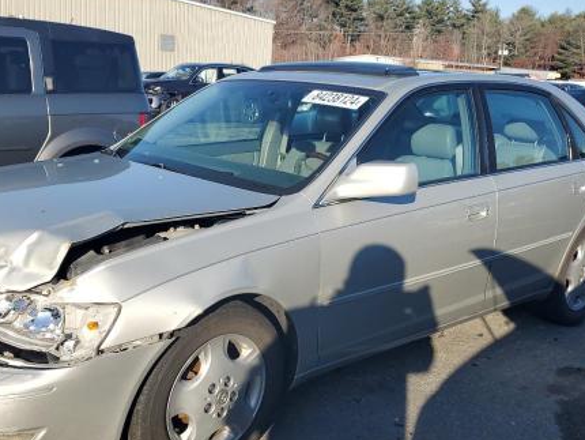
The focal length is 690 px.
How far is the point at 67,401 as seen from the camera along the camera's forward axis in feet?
7.67

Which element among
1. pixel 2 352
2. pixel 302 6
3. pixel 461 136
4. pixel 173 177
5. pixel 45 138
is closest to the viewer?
pixel 2 352

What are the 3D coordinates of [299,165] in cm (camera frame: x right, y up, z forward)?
(4, 27, 345)

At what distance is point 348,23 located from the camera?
242 ft

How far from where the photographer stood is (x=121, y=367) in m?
2.43

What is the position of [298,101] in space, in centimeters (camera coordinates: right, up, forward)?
(3, 66, 386)

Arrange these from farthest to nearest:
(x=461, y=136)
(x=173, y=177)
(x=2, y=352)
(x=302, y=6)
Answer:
1. (x=302, y=6)
2. (x=461, y=136)
3. (x=173, y=177)
4. (x=2, y=352)

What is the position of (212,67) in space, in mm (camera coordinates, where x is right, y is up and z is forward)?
(-2362, 4506, 20473)

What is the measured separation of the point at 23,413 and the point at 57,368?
0.59 ft

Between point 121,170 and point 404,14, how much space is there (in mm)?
77156

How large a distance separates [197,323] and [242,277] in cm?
27

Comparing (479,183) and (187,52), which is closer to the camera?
(479,183)

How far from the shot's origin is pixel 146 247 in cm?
264

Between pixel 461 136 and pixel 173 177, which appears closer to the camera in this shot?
pixel 173 177

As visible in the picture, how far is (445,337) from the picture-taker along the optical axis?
15.2 feet

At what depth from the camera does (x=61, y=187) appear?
10.5 ft

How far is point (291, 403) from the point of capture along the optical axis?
3566mm

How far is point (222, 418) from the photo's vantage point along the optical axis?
9.47 ft

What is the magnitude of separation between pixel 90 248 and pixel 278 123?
1466 mm

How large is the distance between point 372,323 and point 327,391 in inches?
21.2

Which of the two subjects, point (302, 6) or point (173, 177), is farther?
point (302, 6)

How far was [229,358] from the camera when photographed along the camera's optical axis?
9.43ft

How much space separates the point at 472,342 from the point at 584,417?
0.97 metres
